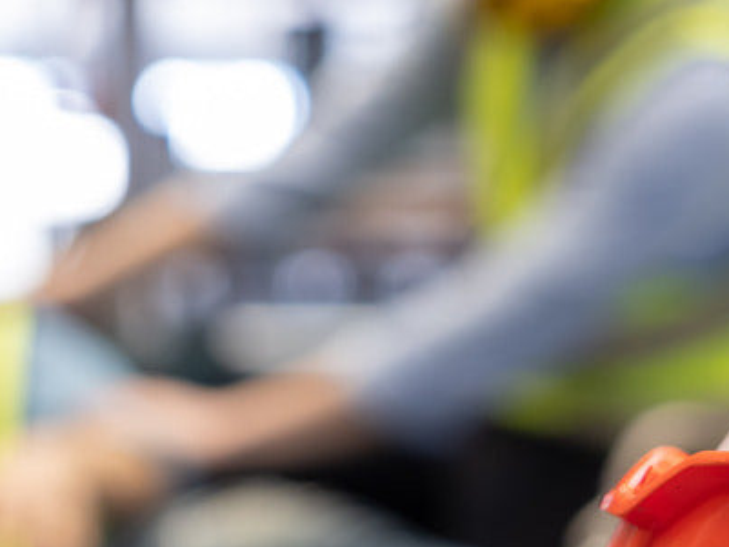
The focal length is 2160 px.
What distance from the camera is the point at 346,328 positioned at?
3.82m

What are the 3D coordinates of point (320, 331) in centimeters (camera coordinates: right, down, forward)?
(-8, 10, 375)

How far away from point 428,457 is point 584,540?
0.65 m

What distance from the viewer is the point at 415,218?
7773mm

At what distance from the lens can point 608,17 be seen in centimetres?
228

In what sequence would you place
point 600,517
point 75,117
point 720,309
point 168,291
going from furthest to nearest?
1. point 75,117
2. point 168,291
3. point 720,309
4. point 600,517

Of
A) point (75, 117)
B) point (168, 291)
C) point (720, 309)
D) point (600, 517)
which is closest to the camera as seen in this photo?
point (600, 517)

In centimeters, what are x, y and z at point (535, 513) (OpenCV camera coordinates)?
(19, 26, 236)

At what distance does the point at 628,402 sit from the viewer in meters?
2.30

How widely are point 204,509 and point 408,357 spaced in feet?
1.06

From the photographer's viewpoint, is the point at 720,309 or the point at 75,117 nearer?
the point at 720,309

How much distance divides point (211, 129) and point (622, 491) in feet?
25.0

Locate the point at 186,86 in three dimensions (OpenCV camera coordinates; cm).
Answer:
(-67, -70, 814)

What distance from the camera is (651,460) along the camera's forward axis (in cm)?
78

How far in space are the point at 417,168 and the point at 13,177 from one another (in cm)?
196

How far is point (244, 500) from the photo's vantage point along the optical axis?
220 centimetres

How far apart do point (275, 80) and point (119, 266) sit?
19.4ft

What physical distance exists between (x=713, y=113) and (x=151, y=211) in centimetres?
81

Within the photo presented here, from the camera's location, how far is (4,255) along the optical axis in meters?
8.88

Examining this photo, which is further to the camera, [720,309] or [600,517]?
[720,309]

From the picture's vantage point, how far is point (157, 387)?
98.7 inches

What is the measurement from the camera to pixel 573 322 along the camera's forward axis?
2.05m

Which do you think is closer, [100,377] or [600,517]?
[600,517]
